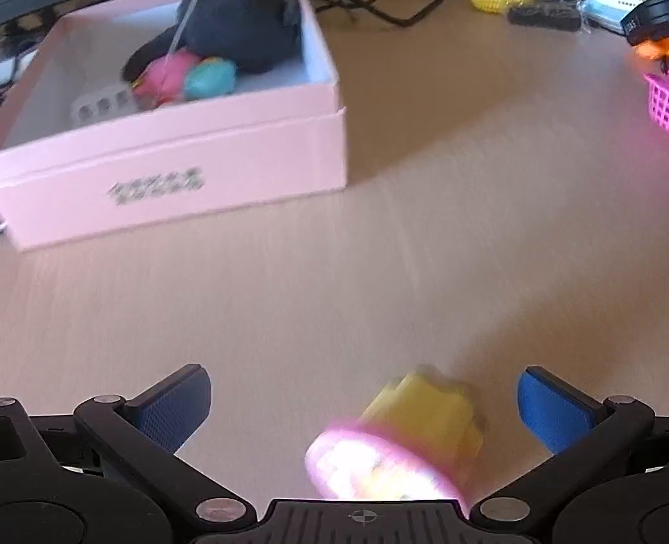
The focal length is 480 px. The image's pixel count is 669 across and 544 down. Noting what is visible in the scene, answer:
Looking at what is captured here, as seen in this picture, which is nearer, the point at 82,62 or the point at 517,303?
the point at 517,303

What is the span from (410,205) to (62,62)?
0.942 ft

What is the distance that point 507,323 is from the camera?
0.693ft

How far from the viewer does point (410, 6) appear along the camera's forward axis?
1.351 feet

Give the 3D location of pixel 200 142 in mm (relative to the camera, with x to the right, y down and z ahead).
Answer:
(-66, -62, 222)

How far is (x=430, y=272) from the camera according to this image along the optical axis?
0.757 feet

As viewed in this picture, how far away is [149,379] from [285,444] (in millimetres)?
69

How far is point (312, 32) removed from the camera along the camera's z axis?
258mm

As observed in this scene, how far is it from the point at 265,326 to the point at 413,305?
0.068 metres

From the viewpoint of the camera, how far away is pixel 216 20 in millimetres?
287

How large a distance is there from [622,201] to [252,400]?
24.0 cm

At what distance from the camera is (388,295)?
22.4 cm

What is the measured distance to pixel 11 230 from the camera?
0.775ft

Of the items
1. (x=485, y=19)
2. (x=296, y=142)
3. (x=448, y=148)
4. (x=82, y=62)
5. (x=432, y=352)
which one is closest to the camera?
(x=432, y=352)

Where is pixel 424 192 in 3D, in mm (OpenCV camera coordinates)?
(50, -44, 263)

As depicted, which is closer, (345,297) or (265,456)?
(265,456)

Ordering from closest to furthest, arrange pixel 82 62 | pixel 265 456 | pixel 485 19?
pixel 265 456 < pixel 82 62 < pixel 485 19

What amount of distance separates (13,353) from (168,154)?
133mm

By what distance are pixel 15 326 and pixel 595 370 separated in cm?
29.4

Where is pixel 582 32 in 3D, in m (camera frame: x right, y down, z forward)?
(0.251, -0.243, 0.398)

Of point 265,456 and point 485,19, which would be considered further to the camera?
point 485,19

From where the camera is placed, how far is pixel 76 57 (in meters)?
0.324

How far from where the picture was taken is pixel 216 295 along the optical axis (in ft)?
0.746
